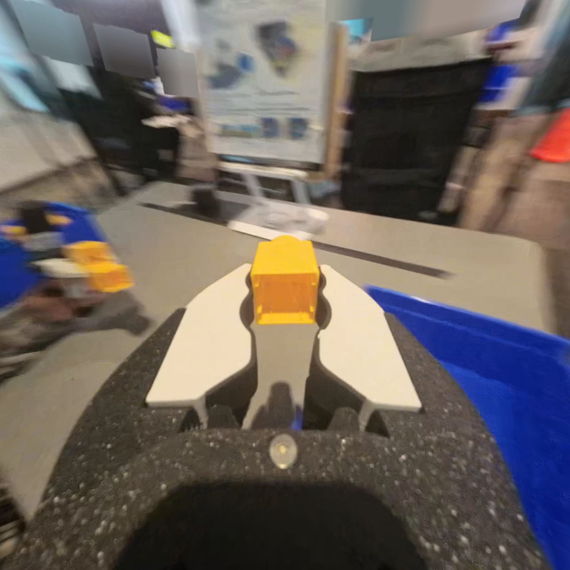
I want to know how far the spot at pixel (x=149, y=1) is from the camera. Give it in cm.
Estimated at 338.8 cm.

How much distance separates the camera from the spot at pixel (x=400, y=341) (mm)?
The camera is 80 mm from the spot at pixel (x=400, y=341).

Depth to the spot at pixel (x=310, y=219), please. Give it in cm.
Approximately 64.5 cm.

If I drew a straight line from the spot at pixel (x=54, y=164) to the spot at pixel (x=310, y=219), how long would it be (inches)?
Roughly 214.0 in in a straight line.

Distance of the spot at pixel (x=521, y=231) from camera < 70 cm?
No.

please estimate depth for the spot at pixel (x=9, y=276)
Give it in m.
The depth is 0.528 m.

